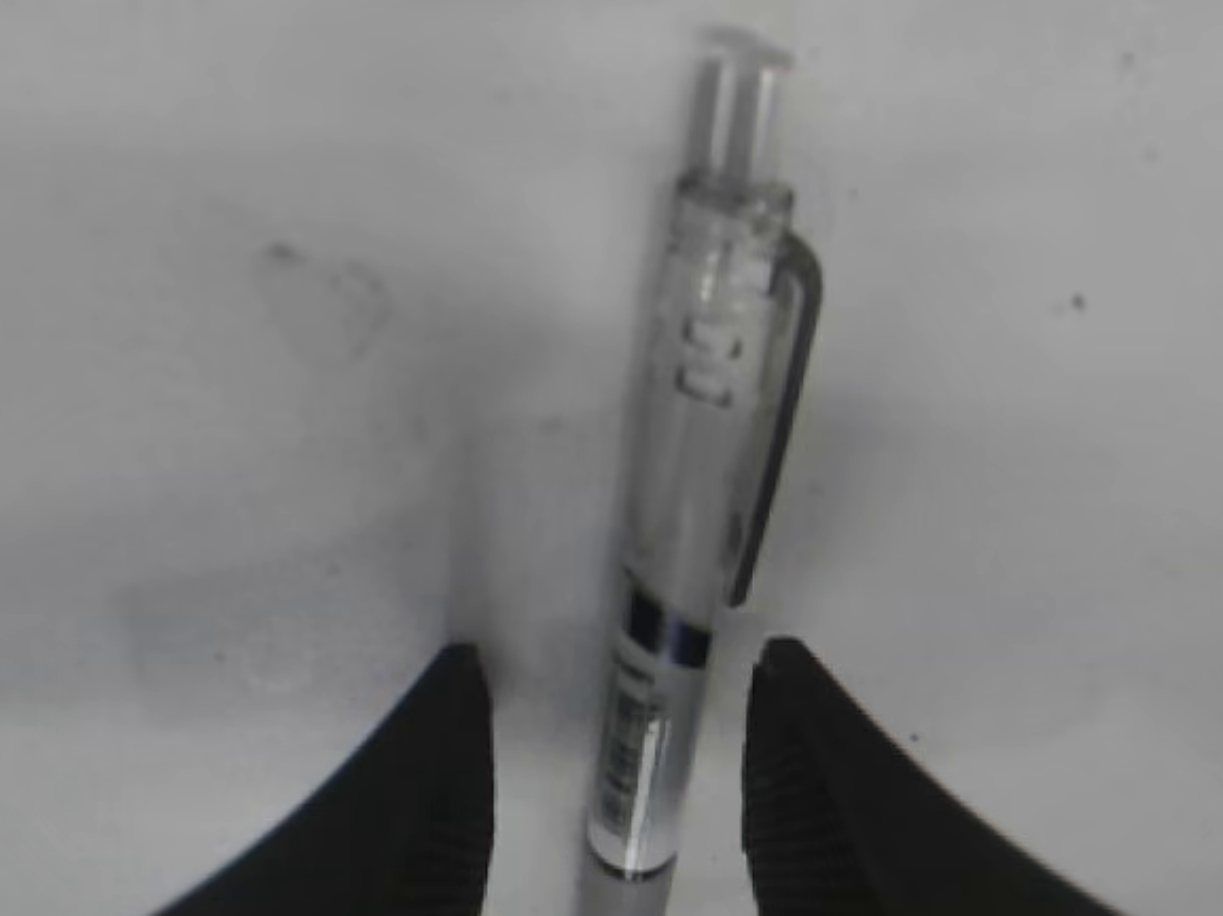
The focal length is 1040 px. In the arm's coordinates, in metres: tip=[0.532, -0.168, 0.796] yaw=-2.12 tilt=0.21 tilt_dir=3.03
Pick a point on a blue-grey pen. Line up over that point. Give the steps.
Blue-grey pen: pixel (736, 302)
Where the gripper would land: (615, 672)
Gap right in the picture ≈ 0.011 m
Gap up in the picture ≈ 0.048 m
Picture right, in the arm's axes = (cos(yaw), sin(yaw)) = (cos(-2.12), sin(-2.12)) = (-0.522, -0.853)
Picture up, in the arm's axes = (-sin(yaw), cos(yaw)) = (0.853, -0.522)
Move = gap right × picture right + gap up × picture up = 0.011 × (-0.522, -0.853) + 0.048 × (0.853, -0.522) = (0.035, -0.034) m
Goal = tip + move = (0.532, -0.168) + (0.035, -0.034) = (0.567, -0.202) m
Length of the move = √(0.035² + (-0.034)²) = 0.049 m
Lined up before moving (within 0.02 m)? 0.049 ≥ 0.02, so no
